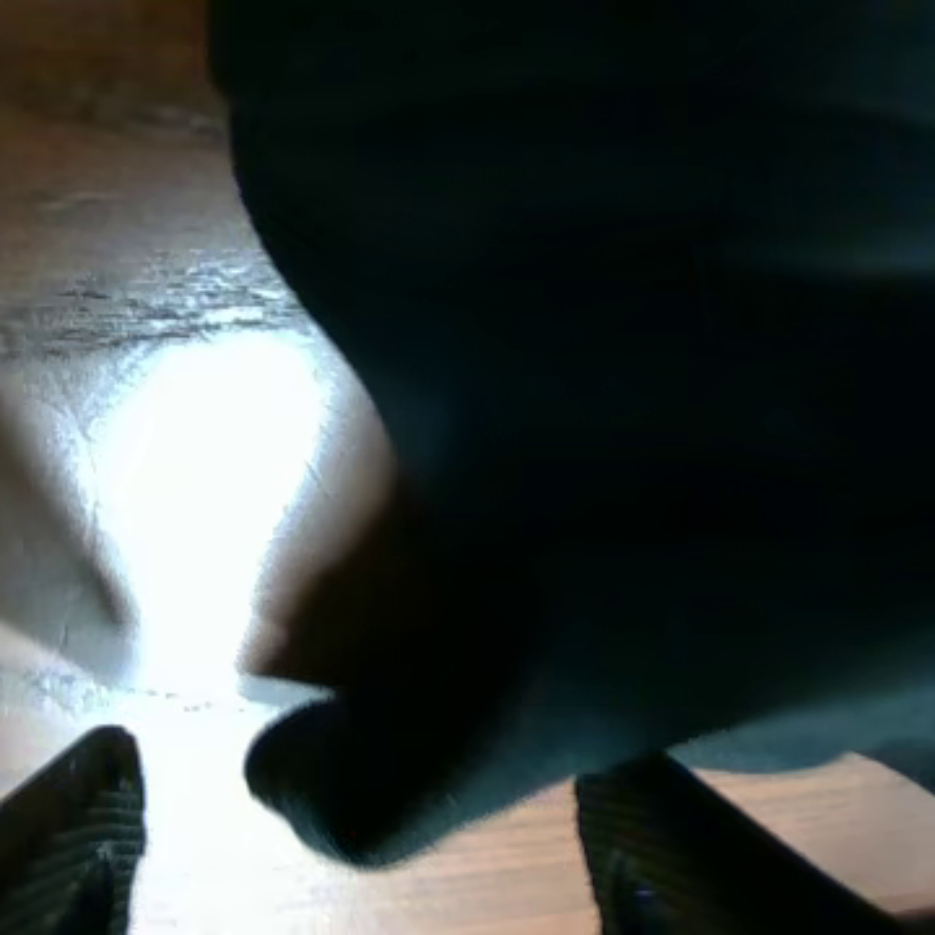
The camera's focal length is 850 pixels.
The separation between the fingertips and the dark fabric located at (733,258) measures 7 cm.
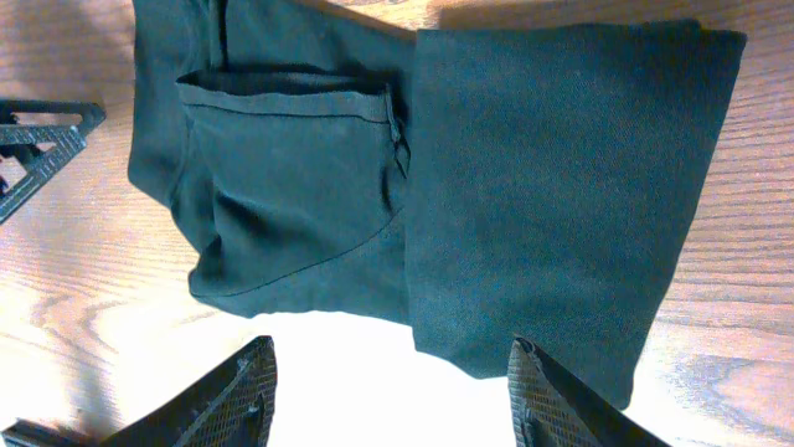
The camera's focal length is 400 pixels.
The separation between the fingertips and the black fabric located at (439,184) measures 12 cm.
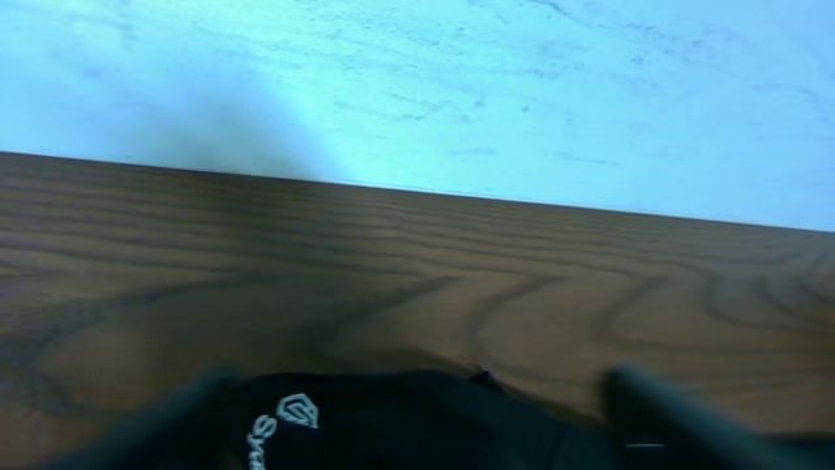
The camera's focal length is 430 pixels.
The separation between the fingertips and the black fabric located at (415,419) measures 12 cm.
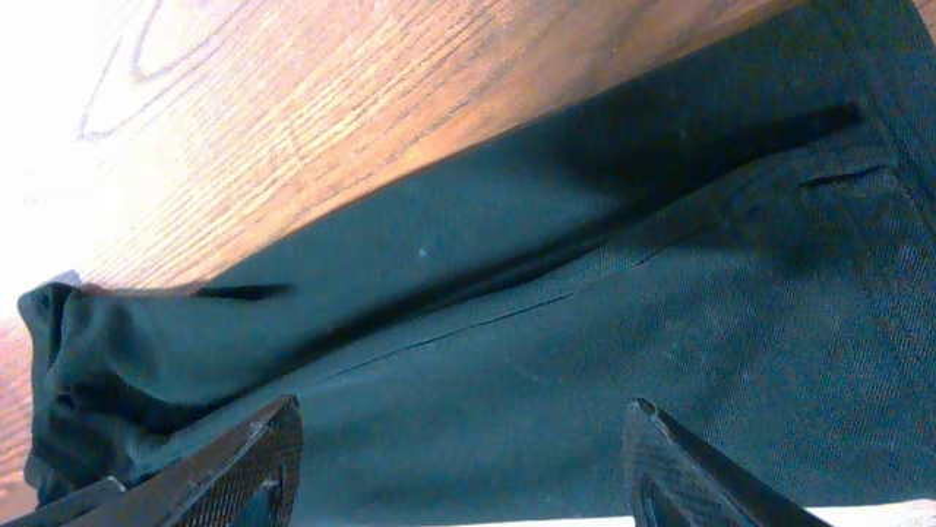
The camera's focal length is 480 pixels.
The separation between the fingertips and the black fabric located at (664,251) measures 13 cm.
